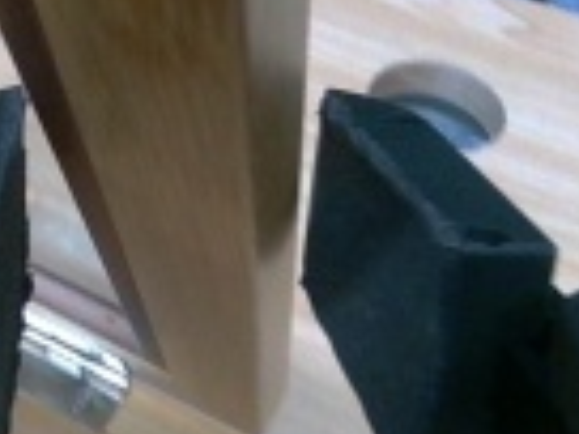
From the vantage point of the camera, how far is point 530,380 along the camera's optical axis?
7.8 centimetres

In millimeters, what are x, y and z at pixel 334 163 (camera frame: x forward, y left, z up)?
(98, -4, 6)

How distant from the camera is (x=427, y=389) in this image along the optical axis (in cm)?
8.2

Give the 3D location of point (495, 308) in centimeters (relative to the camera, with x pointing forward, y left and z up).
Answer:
(7.9, -1.5, -0.7)

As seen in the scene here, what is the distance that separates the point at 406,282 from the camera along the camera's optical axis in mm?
83

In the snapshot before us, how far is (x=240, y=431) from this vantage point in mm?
183

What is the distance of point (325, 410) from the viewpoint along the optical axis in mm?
275

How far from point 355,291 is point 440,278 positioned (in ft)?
0.058

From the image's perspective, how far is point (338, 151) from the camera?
9.7 centimetres

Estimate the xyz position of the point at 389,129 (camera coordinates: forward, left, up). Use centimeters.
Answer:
(9.5, -0.9, 0.9)

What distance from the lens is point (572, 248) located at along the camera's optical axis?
329mm

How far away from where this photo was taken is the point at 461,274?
0.077 metres

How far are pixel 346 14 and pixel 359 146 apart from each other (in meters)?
0.315

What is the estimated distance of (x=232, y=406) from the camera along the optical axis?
172 millimetres

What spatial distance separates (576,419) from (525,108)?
31.1cm

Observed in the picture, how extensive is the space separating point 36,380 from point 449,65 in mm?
246
